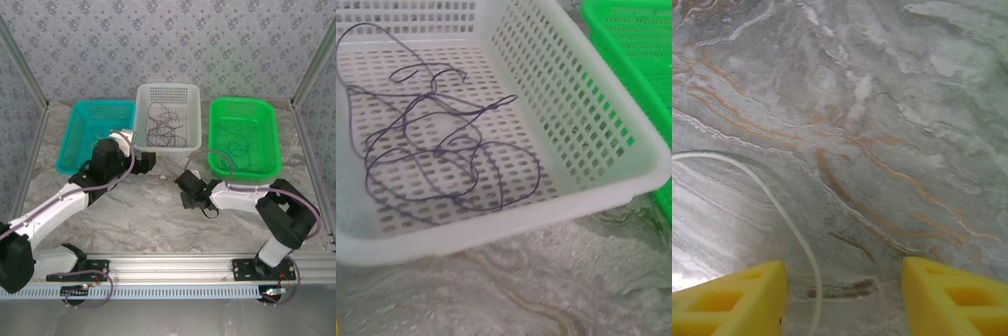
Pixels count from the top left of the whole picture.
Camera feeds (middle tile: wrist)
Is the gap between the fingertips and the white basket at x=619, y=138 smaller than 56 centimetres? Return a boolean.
True
